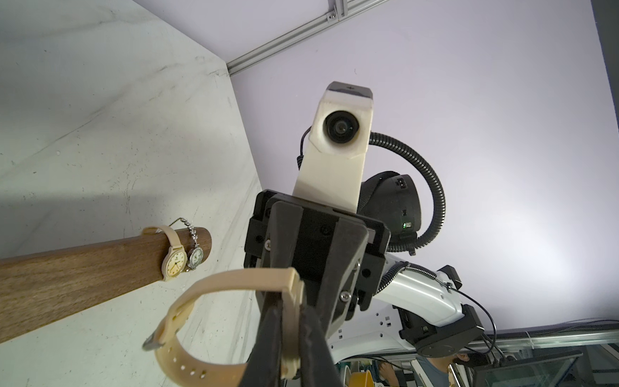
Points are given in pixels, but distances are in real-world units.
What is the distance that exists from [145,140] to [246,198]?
1.047 ft

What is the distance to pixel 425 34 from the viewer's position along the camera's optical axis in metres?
0.700

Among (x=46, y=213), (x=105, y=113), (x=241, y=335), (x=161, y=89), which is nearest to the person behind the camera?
(x=46, y=213)

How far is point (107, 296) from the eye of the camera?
20.8cm

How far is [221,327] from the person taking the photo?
45.5 centimetres

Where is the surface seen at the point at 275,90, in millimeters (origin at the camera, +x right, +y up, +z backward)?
(-119, 330, -797)

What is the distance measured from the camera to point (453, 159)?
0.737m

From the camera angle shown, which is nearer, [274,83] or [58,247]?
[58,247]

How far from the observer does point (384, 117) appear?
753mm

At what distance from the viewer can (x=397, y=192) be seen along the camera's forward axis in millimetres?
240

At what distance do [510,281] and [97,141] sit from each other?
3.414ft

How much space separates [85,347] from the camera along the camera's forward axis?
0.805 feet

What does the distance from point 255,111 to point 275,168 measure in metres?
0.201

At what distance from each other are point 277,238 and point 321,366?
7.8 centimetres

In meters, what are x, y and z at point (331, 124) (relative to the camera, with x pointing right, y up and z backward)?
(0.013, 0.039, -0.146)

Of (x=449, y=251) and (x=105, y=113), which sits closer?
(x=105, y=113)

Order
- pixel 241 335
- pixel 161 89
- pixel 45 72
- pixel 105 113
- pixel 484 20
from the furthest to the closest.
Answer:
1. pixel 484 20
2. pixel 241 335
3. pixel 161 89
4. pixel 105 113
5. pixel 45 72

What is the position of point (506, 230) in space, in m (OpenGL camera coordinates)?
(0.572, -0.099, -0.742)

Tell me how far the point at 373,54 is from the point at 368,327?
0.693 metres

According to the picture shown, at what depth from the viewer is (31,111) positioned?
9.39 inches

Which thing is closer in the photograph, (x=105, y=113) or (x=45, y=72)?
(x=45, y=72)

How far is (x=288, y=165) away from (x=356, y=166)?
2.214 feet

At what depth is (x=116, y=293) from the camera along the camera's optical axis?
217mm
